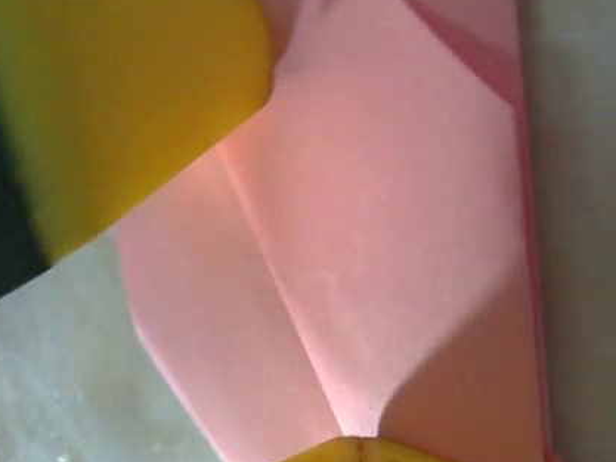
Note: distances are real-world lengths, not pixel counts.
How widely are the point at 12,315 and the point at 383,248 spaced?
155 millimetres

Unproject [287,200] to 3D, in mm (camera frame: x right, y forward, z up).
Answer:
(-3, 95, 5)

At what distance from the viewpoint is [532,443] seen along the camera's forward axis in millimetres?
73

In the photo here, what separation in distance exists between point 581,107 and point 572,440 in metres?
0.042

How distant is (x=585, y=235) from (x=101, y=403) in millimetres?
143

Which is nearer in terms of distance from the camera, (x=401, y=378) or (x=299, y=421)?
(x=401, y=378)

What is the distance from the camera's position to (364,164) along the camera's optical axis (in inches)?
3.23

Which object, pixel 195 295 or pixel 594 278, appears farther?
pixel 195 295

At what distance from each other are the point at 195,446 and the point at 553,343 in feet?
0.309

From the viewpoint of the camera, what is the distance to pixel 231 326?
0.377 ft

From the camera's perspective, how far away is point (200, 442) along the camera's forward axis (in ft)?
0.439

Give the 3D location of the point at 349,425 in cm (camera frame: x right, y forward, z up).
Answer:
(0.7, 9.7, -3.3)

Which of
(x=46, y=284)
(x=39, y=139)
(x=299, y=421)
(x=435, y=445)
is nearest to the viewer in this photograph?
(x=39, y=139)

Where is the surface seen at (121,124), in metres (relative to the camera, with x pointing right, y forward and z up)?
(-0.020, 0.065, 0.012)

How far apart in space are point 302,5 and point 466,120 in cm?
3.0

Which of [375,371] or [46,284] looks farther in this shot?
[46,284]

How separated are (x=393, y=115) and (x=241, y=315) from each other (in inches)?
2.07

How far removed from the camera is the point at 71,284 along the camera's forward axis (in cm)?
15.8

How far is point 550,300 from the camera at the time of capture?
0.069 metres

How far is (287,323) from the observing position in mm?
103

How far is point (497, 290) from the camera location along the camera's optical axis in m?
0.072

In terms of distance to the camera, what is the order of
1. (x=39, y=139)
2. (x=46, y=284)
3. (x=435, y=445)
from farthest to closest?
1. (x=46, y=284)
2. (x=435, y=445)
3. (x=39, y=139)

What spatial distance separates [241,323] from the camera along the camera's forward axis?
112 mm
